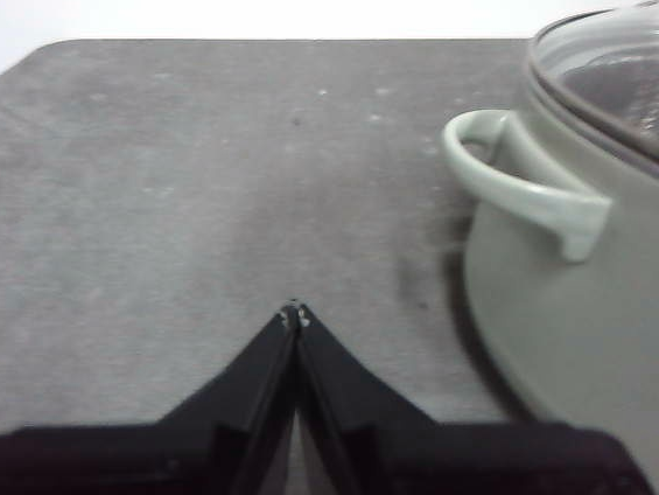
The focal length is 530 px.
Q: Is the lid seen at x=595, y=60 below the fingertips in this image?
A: no
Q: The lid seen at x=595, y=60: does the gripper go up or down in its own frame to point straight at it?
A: up
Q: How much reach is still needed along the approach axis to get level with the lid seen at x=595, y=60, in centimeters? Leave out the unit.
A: 16.2
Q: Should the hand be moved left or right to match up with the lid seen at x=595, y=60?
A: right
